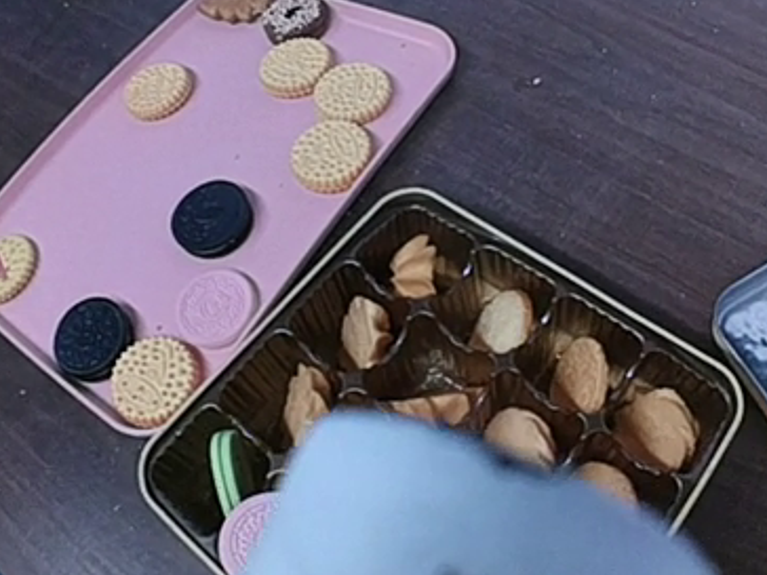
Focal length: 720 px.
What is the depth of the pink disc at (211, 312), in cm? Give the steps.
True span ~ 4.4 cm
Edges: (186, 338), (246, 278)
Apparent span = sqrt((246 - 186)**2 + (338 - 278)**2) = 85 px
Depth = focal length * true span / apparent span = 720 * 4.4 / 85 = 37.3 cm
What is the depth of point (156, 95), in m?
0.44
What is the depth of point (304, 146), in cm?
40.0
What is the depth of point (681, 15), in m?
0.46
